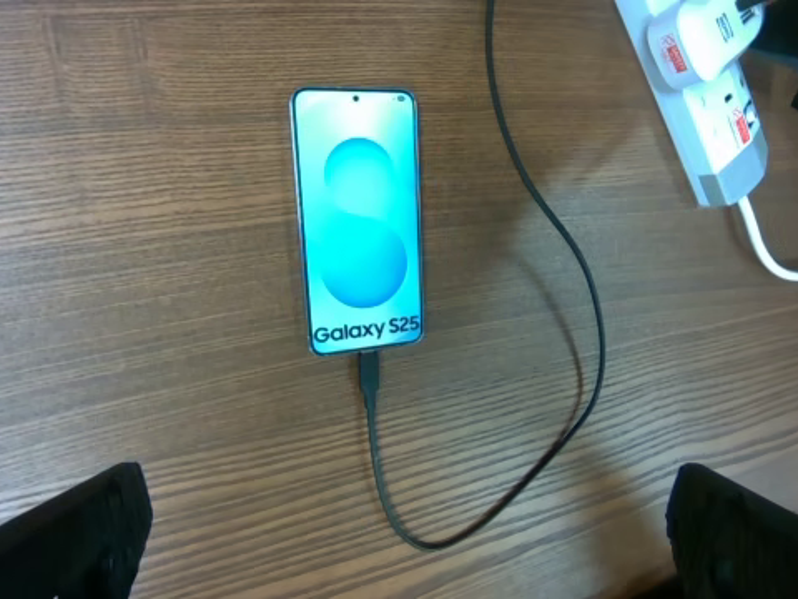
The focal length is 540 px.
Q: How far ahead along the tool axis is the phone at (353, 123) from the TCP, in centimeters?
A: 23.4 centimeters
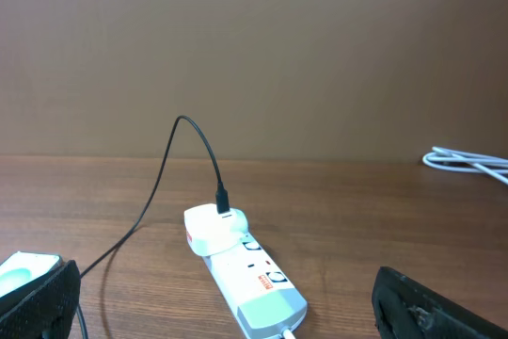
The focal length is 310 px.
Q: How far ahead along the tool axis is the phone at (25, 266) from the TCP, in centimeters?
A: 20.4 centimeters
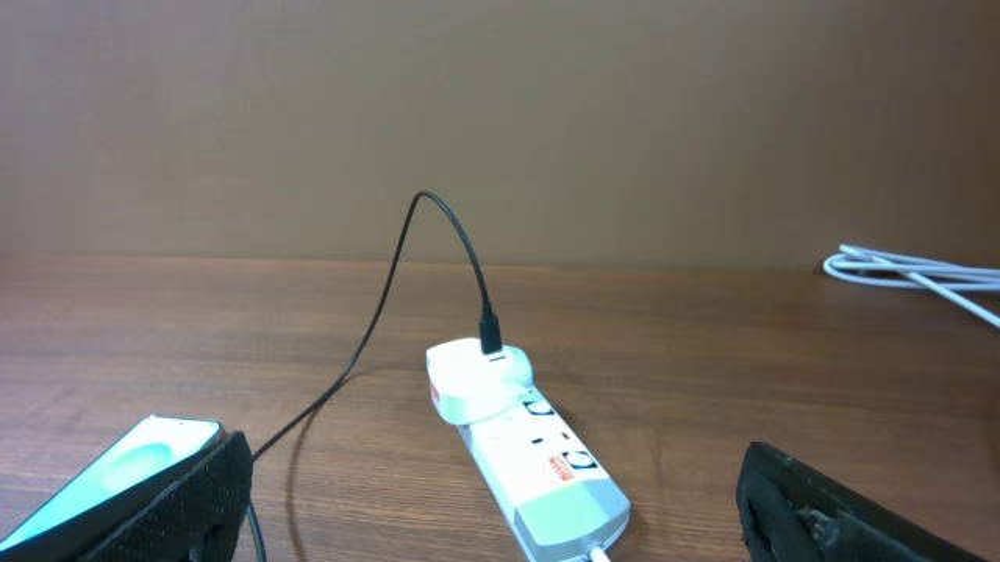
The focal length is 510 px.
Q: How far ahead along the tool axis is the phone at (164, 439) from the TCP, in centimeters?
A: 20.5 centimeters
